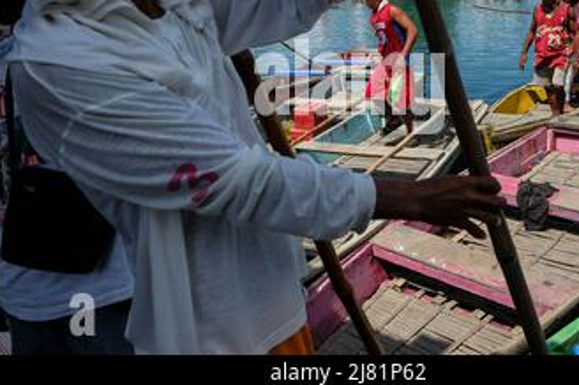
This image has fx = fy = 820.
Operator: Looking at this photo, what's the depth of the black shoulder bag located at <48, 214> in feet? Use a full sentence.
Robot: The camera depth at the black shoulder bag located at <48, 214> is 5.6 feet.
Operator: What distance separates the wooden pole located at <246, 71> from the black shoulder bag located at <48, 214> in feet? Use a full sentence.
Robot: A string stretched from the wooden pole located at <246, 71> to the black shoulder bag located at <48, 214> would measure 2.5 feet.
